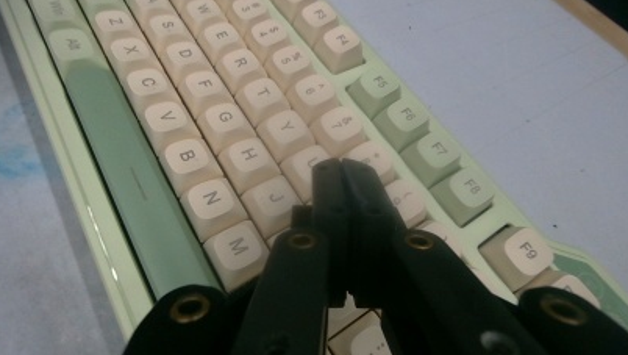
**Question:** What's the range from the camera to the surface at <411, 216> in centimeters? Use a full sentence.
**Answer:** The estimated depth of the surface at <411, 216> from the camera is 11.8cm.

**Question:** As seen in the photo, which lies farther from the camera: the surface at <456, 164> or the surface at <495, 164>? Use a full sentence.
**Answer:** Ranking the surface at <456, 164> and the surface at <495, 164> by depth, the farther comes out as the surface at <495, 164>.

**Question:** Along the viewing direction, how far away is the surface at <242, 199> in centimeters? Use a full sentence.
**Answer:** The camera sees the surface at <242, 199> at a depth of 11.8cm.

